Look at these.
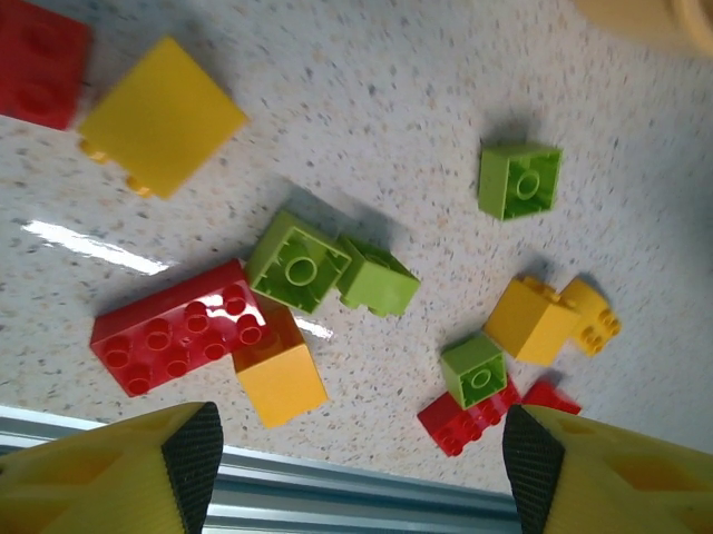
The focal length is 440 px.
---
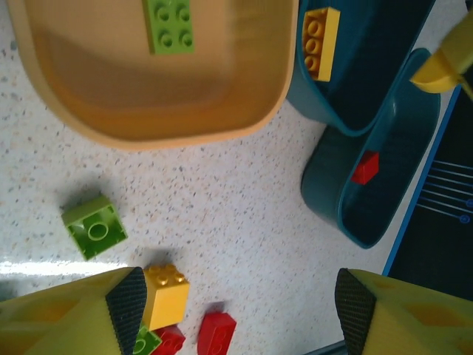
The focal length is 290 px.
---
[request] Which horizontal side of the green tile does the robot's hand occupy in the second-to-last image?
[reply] left
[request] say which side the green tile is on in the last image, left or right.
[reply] left
